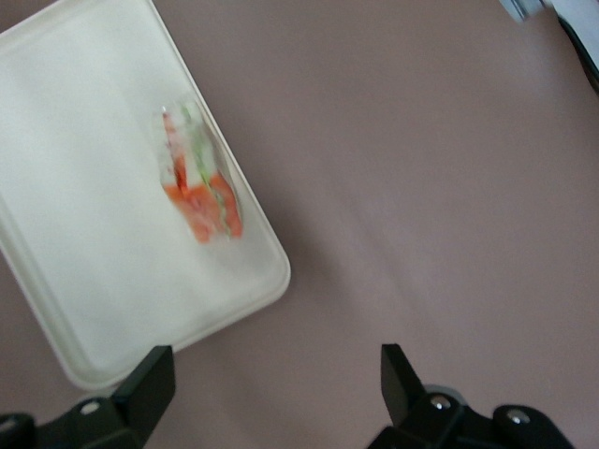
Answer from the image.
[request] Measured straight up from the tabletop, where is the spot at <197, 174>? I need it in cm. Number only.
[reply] 10.3
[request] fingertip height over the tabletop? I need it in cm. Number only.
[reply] 22.5
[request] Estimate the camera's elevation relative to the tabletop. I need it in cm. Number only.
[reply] 37.8
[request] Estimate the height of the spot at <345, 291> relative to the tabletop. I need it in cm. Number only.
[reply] 0.0
